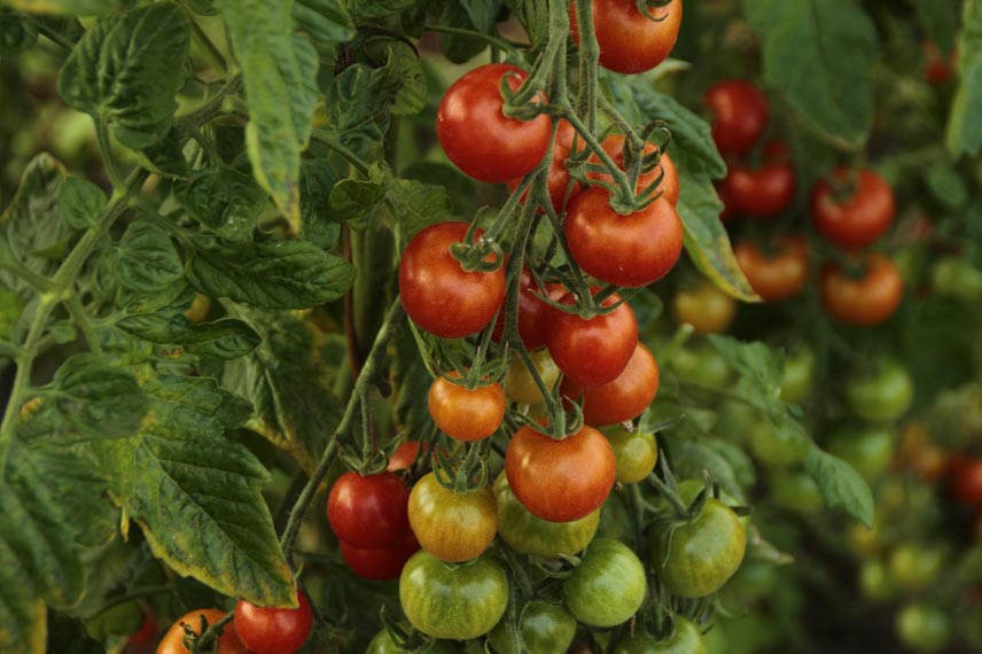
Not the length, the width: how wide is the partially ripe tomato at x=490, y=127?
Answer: Around 32 millimeters.
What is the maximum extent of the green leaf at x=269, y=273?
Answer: Around 49 millimeters.
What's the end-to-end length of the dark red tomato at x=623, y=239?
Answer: Around 34 millimeters.
